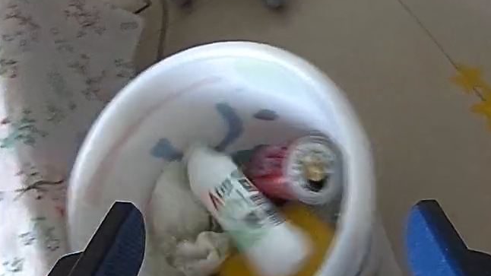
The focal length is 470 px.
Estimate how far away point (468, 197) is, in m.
0.50
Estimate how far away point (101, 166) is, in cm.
29.6
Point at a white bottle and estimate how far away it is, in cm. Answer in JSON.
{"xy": [275, 249], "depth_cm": 29.6}
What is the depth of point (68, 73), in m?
0.43
